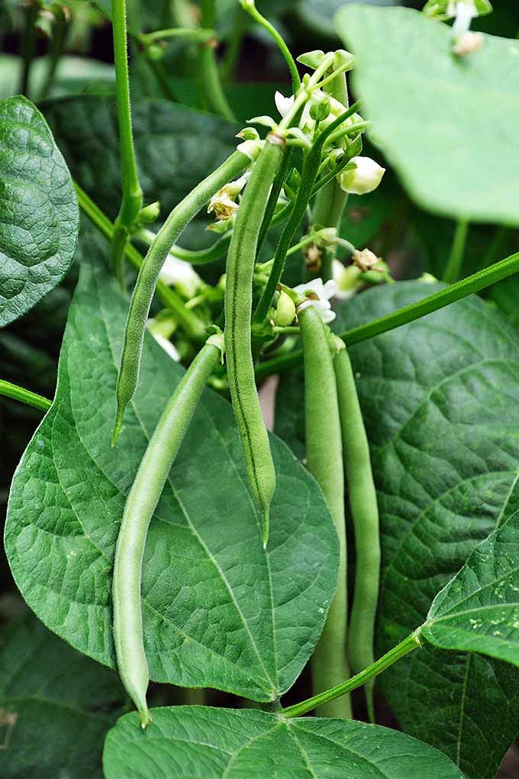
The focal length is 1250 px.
The real-world distance between the cluster of bean pods seen at [243, 354] and the heart-shaped leaf seen at [189, 525] is approximately 6.1 centimeters.
Side to side, the width of the heart-shaped leaf seen at [189, 525] is about 8.6 centimeters.
The cluster of bean pods measures 6.8 centimeters across.
The overall length of the long green bean pod seen at [333, 496] works out to 12.9 centimeters.
A gripper closing on the flower bud seen at [361, 176] needs an opening of about 1.1 centimeters.
A ruler laid along the cluster of bean pods would read about 18.1 centimeters.
The thin stem seen at [298, 213] is at a depth of 34.9 centimeters.
